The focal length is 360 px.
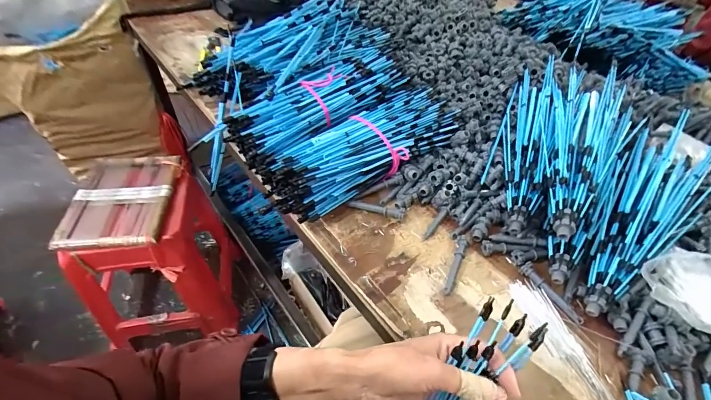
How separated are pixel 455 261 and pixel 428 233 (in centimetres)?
6.2

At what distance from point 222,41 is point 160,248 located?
0.56 meters

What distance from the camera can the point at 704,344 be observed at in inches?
17.34

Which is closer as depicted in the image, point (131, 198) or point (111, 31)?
point (131, 198)

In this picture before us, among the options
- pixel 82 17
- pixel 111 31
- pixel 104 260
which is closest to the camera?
pixel 104 260

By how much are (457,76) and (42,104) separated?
121.3 centimetres

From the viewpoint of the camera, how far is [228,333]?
376 millimetres

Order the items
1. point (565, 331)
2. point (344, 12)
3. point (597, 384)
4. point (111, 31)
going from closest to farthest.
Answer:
point (597, 384)
point (565, 331)
point (344, 12)
point (111, 31)

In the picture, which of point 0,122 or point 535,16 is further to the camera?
point 0,122

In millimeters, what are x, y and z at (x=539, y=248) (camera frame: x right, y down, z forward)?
(272, 72, 534)

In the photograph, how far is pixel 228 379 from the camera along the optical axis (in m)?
0.34

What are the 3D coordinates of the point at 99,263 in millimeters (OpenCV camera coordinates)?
(-629, 155, 888)

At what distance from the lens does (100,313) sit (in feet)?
3.13

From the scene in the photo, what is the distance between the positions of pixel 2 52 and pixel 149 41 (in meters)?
0.37

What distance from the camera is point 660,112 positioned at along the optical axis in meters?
0.71

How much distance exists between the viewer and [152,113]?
1.35m

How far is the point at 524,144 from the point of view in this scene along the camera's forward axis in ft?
1.97

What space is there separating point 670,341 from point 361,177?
1.457 ft

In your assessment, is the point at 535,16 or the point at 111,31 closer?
the point at 535,16

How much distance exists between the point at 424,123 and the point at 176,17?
3.332 ft

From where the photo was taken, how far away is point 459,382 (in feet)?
0.96

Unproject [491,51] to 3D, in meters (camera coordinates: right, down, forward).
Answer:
(0.294, -0.321, 0.779)

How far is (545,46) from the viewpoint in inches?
34.41
